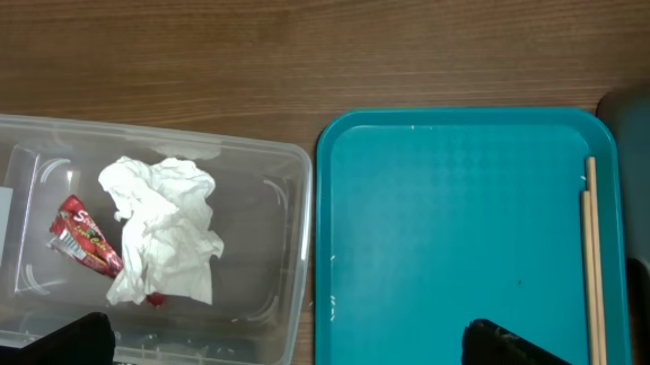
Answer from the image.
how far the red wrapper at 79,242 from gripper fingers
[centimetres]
About 32.8 cm.
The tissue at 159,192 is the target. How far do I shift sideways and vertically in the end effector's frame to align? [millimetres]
It's 125 mm left and 72 mm down.
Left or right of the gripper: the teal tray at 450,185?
Right.
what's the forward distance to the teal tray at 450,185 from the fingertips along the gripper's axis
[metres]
0.284 m more.
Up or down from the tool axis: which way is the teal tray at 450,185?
You'd move down.
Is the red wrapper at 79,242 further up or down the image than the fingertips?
The red wrapper at 79,242 is further up in the image.
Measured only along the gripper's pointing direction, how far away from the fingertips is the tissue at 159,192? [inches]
Roughly 9.8 in ahead of the tips.
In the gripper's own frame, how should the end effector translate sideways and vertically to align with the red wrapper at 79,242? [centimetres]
Go 20.4 cm left and 11.7 cm down.
